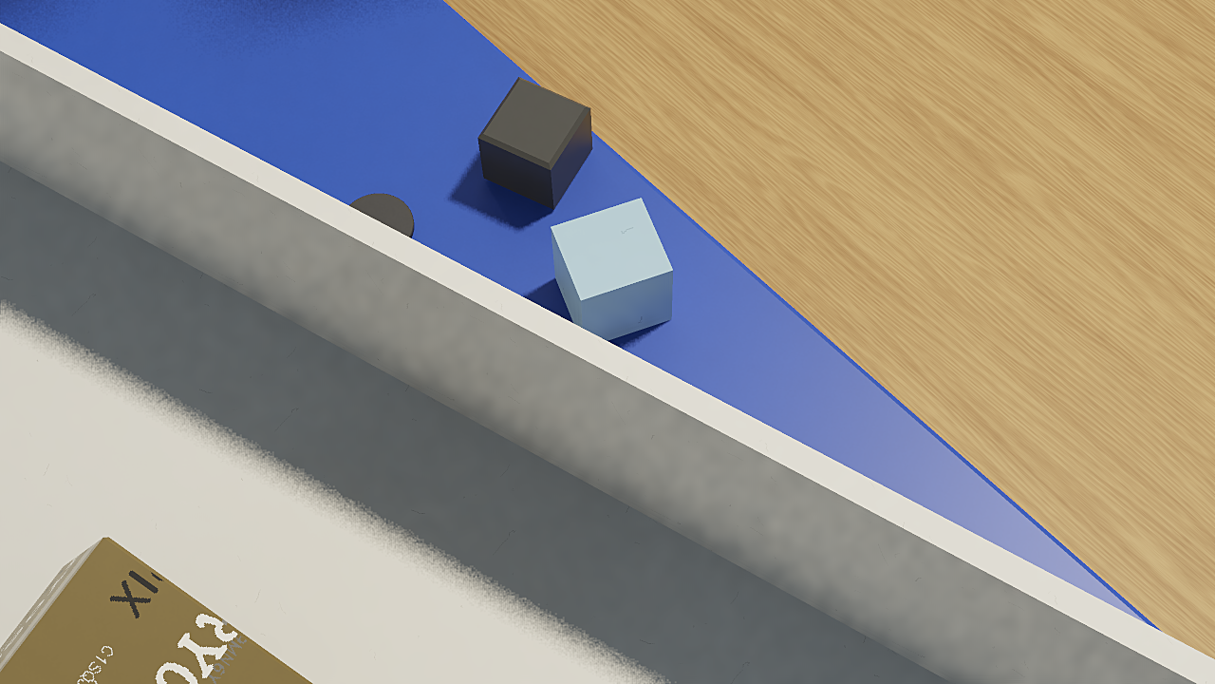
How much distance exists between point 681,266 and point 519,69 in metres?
0.081

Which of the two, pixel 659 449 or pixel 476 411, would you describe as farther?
pixel 476 411

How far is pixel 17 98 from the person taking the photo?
1.507ft

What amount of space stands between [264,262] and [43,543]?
0.090m

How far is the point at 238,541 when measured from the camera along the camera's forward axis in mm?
456

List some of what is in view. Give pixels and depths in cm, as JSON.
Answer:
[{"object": "cube", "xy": [535, 142], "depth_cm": 48.8}]

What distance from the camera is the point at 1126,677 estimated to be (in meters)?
0.378

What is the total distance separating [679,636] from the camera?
0.443m

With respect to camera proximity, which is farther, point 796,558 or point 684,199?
point 684,199

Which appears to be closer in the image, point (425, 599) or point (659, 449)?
point (659, 449)

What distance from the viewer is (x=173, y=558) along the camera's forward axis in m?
0.454

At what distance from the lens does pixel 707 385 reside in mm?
479

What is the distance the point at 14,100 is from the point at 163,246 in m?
0.056

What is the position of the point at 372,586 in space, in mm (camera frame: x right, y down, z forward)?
(-59, 61, 450)

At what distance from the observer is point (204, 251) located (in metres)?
0.477

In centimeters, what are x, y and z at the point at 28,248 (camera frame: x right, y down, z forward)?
(-15.9, -2.6, 49.6)

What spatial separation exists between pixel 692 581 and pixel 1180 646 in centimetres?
12.7

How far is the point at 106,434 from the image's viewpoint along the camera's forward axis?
0.470m
